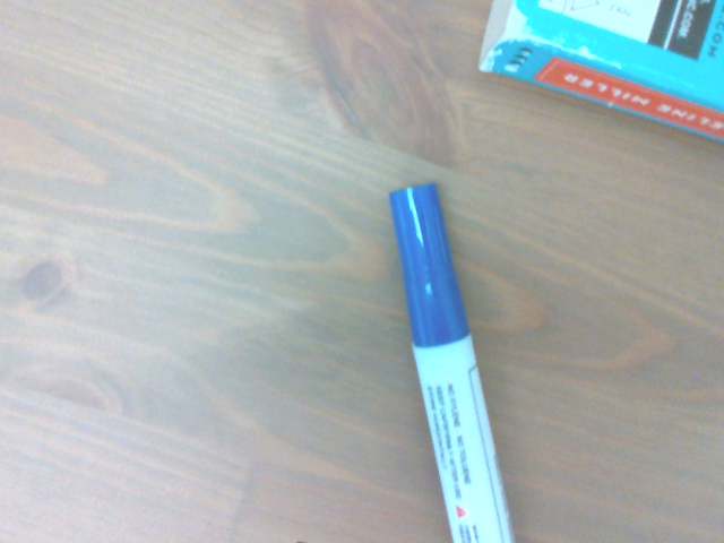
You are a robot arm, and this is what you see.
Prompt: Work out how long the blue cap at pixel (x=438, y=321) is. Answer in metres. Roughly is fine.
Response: Roughly 0.04 m.

